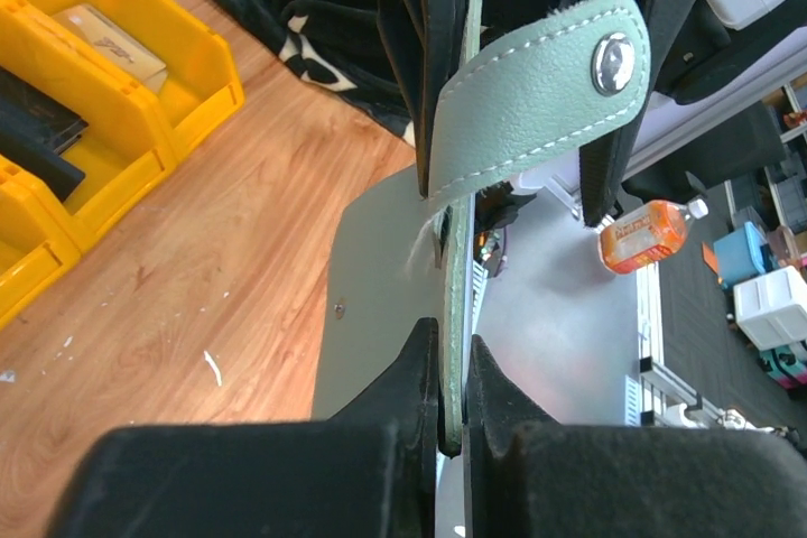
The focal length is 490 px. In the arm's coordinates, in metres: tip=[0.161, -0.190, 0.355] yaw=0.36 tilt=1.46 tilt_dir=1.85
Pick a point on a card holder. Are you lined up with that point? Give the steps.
Card holder: at (511, 123)
Going straight down, the gripper lands at: (194, 474)
Error right in the picture ≈ -0.029 m (measured parallel to the ground, though from here the point appears right of the landing spot)
Error up in the picture ≈ 0.019 m
Picture right, in the arm's axes = (cos(yaw), sin(yaw)) = (cos(0.36), sin(0.36)) = (0.936, 0.352)
Picture up, in the arm's axes = (-sin(yaw), cos(yaw)) = (-0.352, 0.936)
Move = error right × picture right + error up × picture up = -0.029 × (0.936, 0.352) + 0.019 × (-0.352, 0.936) = (-0.034, 0.008) m
New position = tip + move = (0.161, -0.190) + (-0.034, 0.008) = (0.127, -0.182) m
Length of the move = √((-0.034)² + 0.008²) = 0.035 m
Lined up (within 0.02 m)? 0.035 ≥ 0.02, so no
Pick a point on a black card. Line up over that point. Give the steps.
Black card: at (19, 111)
Going straight down, the gripper lands at: (194, 474)
Error right in the picture ≈ -0.211 m
Error up in the picture ≈ 0.244 m
Picture right, in the arm's axes = (cos(yaw), sin(yaw)) = (cos(0.36), sin(0.36)) = (0.936, 0.352)
Picture up, in the arm's axes = (-sin(yaw), cos(yaw)) = (-0.352, 0.936)
Move = error right × picture right + error up × picture up = -0.211 × (0.936, 0.352) + 0.244 × (-0.352, 0.936) = (-0.283, 0.154) m
New position = tip + move = (0.161, -0.190) + (-0.283, 0.154) = (-0.122, -0.036) m
Length of the move = √((-0.283)² + 0.154²) = 0.322 m
Lined up already (within 0.02 m)? 0.322 ≥ 0.02, so no
